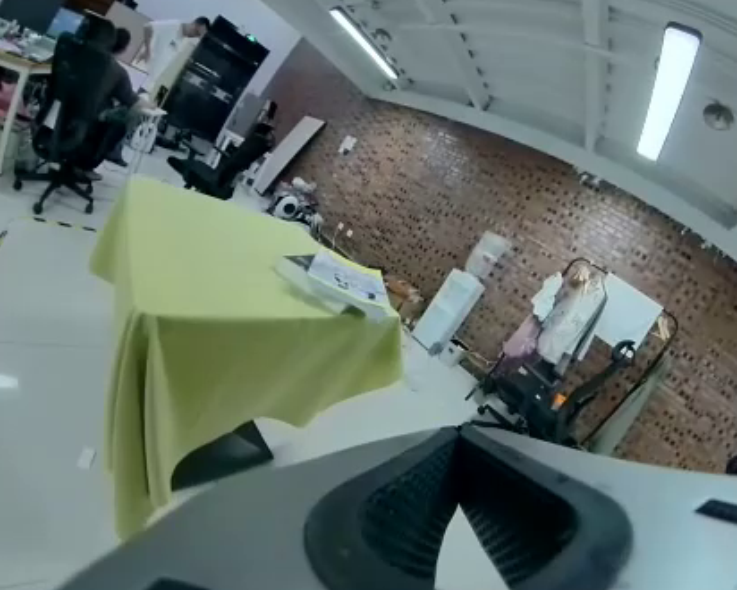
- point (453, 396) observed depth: 81.3 in
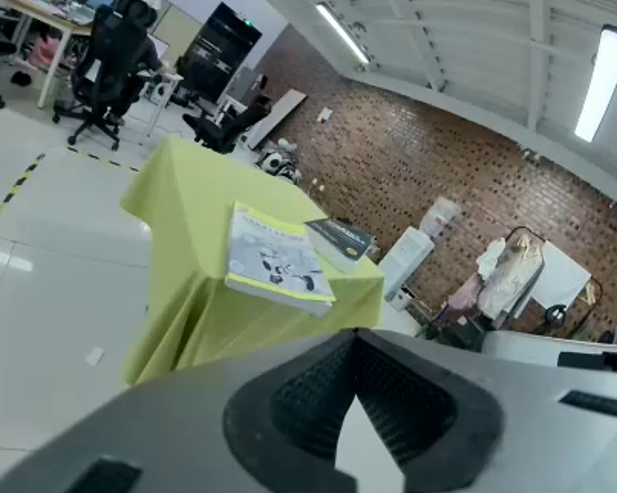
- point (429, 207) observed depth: 105.1 in
